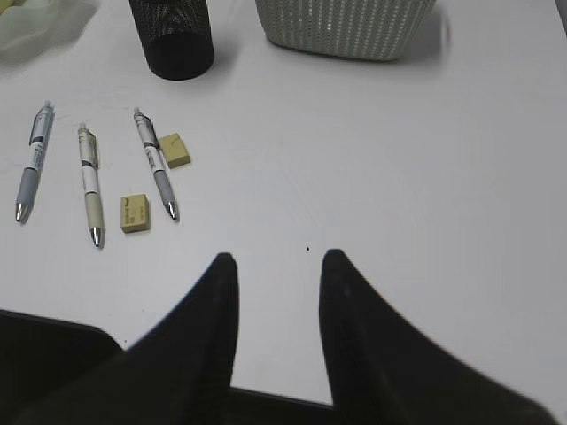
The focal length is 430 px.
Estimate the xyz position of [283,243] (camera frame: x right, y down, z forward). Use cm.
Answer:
(-0.1, 3.9, 36.3)

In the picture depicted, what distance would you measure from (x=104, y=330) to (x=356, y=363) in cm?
29.0

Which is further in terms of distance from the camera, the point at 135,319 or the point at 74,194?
the point at 74,194

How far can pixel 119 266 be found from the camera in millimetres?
351

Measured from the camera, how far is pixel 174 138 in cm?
41.3

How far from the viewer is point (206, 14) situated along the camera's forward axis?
0.452m

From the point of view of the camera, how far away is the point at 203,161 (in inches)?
16.22

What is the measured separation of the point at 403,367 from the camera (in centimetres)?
6.8

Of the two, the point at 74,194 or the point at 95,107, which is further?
the point at 95,107

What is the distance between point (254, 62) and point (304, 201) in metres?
0.198

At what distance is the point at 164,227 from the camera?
14.59 inches

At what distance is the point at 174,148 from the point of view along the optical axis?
16.04 inches

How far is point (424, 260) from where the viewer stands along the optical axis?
13.97 inches

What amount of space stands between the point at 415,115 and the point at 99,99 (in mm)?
328

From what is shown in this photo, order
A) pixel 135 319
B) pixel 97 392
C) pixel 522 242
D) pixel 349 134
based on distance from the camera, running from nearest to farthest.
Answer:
pixel 97 392, pixel 135 319, pixel 522 242, pixel 349 134

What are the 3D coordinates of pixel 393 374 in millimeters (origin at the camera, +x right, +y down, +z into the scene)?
(16, 27, 67)

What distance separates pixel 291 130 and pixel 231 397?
0.248 metres

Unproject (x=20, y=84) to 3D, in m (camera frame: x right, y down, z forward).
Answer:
(-0.284, -0.120, 0.470)

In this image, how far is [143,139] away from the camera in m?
0.422

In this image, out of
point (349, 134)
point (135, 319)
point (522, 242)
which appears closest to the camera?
point (135, 319)

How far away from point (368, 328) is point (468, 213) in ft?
1.089

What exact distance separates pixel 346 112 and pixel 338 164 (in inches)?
2.74

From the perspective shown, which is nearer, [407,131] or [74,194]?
[74,194]
